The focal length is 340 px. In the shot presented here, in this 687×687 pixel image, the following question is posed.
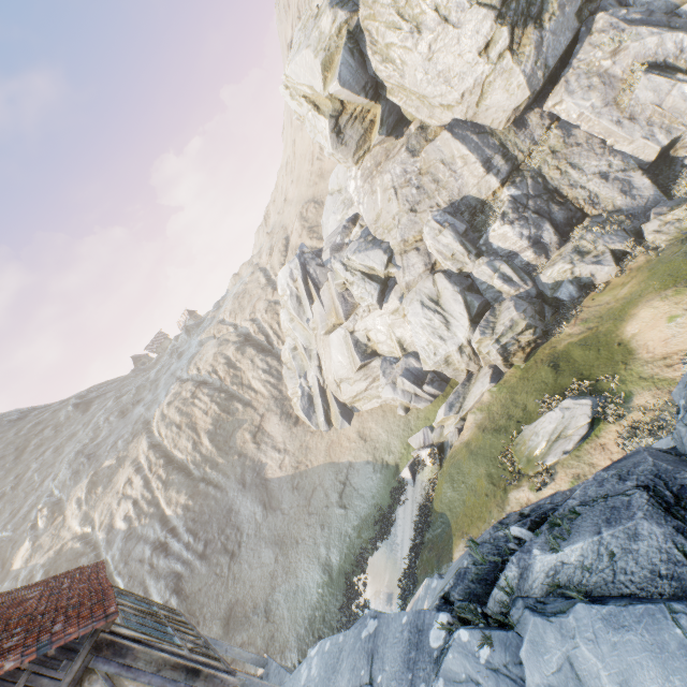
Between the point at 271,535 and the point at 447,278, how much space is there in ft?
75.4

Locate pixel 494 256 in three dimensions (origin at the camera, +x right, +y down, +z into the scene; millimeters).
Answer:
(8966, -5201, 20422)

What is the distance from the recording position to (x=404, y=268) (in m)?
24.4

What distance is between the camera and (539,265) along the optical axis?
1900 cm

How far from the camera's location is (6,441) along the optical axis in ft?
257

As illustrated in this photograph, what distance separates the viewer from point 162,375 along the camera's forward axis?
216 ft

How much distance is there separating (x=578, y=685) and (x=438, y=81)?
2507 cm

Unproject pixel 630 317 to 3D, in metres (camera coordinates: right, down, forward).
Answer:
(11.64, -1.07, 13.93)

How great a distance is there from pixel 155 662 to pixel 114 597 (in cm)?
146

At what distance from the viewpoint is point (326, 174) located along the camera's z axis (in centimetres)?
4969

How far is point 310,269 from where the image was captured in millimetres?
31703

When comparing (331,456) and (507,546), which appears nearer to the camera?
(507,546)

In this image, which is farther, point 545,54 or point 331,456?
point 331,456

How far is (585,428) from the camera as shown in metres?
12.5

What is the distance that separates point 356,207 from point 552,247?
51.6ft

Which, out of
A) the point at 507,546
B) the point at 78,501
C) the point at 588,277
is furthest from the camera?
the point at 78,501

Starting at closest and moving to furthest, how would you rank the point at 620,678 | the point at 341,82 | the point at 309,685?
the point at 620,678
the point at 309,685
the point at 341,82

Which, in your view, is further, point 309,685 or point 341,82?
point 341,82

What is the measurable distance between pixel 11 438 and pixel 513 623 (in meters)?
110

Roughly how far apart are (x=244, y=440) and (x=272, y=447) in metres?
4.22

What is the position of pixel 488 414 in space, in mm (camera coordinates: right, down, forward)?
(7542, 3702, 17812)

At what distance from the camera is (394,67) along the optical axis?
2098cm

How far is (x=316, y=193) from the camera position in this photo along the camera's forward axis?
50188 millimetres
